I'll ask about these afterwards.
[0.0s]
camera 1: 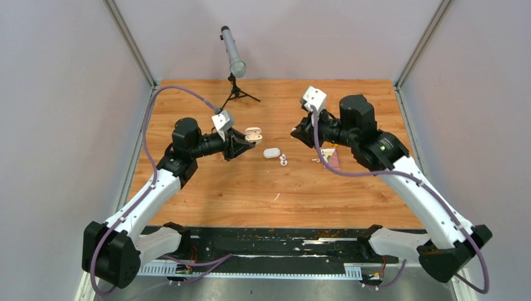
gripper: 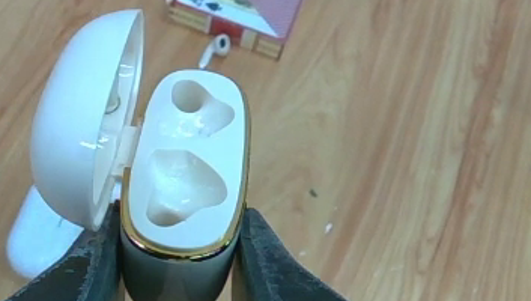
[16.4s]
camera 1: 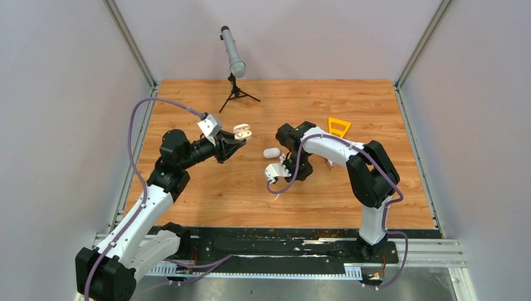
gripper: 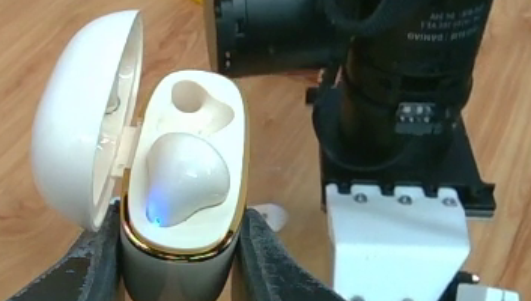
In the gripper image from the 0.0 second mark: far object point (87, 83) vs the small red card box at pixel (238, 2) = small red card box at pixel (238, 2)
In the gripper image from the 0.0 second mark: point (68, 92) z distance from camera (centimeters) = 10.8
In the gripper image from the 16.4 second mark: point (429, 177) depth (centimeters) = 31.6
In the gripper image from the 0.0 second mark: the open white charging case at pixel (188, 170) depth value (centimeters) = 12.4
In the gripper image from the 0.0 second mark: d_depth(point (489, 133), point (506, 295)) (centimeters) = 6.7
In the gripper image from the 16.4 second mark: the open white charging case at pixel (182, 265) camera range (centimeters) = 11.0
